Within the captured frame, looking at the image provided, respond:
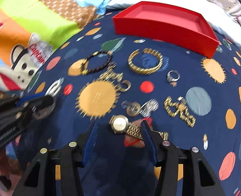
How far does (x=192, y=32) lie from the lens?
0.131 metres

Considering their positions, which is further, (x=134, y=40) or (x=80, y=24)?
(x=80, y=24)

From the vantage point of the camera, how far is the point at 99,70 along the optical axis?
0.596 feet

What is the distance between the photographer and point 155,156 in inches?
2.44

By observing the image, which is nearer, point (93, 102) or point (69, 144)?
point (69, 144)

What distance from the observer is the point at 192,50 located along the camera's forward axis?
167 millimetres

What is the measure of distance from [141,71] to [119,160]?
13.4 cm

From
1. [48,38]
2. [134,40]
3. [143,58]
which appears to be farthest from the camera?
[48,38]

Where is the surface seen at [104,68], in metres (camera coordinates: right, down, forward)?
(-0.029, -0.052, 0.181)

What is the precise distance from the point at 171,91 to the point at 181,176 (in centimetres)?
12.2

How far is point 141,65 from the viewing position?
170mm

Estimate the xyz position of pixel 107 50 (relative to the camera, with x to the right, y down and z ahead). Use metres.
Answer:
(-0.027, -0.103, 0.204)

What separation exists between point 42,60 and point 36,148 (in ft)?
0.901

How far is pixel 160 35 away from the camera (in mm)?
180

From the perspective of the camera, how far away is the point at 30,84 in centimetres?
21.8

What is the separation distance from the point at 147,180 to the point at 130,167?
0.029 metres

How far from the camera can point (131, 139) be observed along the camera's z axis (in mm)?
122

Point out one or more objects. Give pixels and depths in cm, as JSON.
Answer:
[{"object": "gold watch", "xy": [119, 124], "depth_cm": 12.3}]
